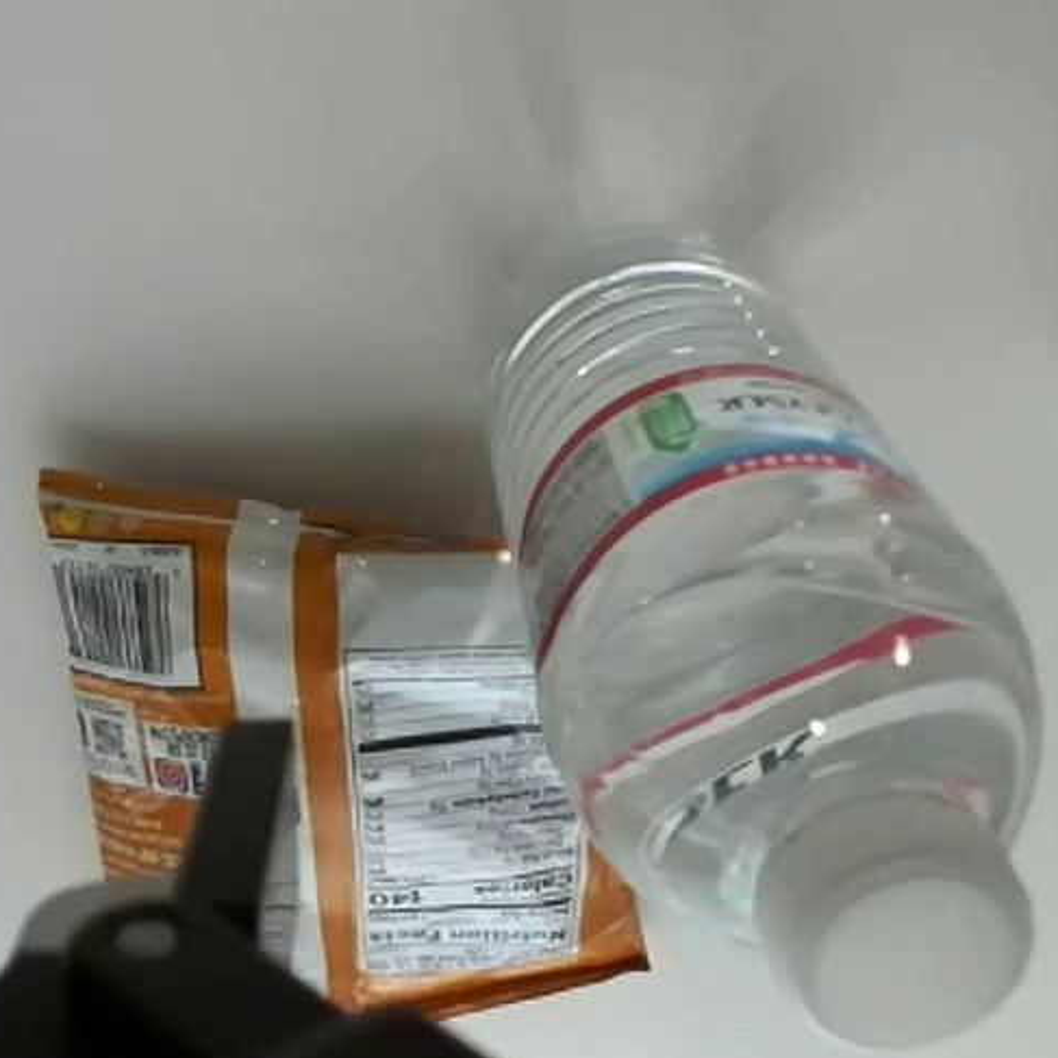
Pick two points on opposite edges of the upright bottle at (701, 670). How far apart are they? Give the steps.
Actual span ≈ 6.1 cm
Endpoints: (550, 748), (962, 537)
Span in pixels = √((962 − 550)² + (748 − 537)²) = 463 px
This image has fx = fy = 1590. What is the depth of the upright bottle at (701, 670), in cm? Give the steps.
Depth = focal length × actual span ÷ span in pixels = 1590 × 6.1 ÷ 463 = 20.9 cm
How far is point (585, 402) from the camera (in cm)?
25.7
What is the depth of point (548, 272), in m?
0.335
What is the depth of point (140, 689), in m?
0.344
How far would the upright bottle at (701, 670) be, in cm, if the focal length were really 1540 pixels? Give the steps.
Depth = focal length × actual span ÷ span in pixels = 1540 × 6.1 ÷ 463 = 20.3 cm
